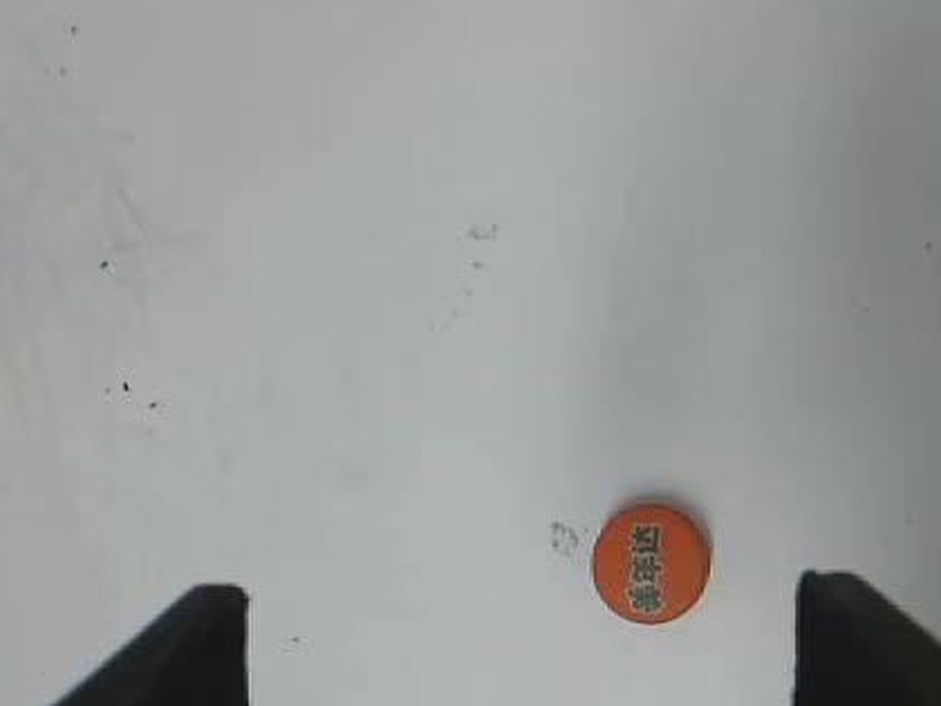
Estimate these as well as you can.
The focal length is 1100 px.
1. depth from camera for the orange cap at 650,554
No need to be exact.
approximately 27cm
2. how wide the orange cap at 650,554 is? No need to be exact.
approximately 3cm
